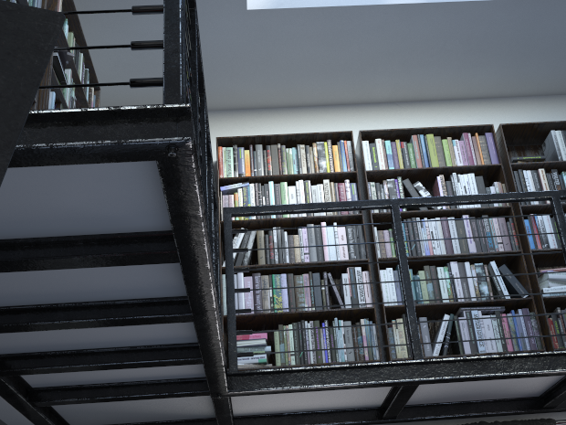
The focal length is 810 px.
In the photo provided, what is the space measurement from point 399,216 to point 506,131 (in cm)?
148

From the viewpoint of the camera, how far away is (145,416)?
435cm

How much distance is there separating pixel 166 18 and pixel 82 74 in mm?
2356

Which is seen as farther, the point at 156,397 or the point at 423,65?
the point at 423,65

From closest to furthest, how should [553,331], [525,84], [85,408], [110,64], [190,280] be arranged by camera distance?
[190,280] < [85,408] < [553,331] < [110,64] < [525,84]

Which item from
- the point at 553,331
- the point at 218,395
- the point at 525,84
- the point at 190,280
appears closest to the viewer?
the point at 190,280

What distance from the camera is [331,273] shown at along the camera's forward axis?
15.9 feet

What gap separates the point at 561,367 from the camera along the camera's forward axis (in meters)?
3.80

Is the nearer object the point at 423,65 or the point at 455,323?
the point at 455,323

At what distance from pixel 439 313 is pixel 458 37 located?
166 centimetres

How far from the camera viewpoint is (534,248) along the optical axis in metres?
4.76

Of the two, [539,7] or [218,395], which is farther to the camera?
[539,7]

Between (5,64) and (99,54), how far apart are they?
448 centimetres

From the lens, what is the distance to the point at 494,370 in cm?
379

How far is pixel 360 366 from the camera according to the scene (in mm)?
3750

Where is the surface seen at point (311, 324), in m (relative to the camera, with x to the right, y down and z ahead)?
(0.16, 0.62, 4.55)

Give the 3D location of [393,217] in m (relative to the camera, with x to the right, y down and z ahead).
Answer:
(0.56, 0.03, 4.09)

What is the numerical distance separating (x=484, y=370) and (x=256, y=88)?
2.37 metres

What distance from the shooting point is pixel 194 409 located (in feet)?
14.1

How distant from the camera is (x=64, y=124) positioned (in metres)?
1.71

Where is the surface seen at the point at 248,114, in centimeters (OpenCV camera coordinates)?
(-23, -66, 543)

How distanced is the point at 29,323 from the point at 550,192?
270cm

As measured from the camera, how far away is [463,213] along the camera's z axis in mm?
4889
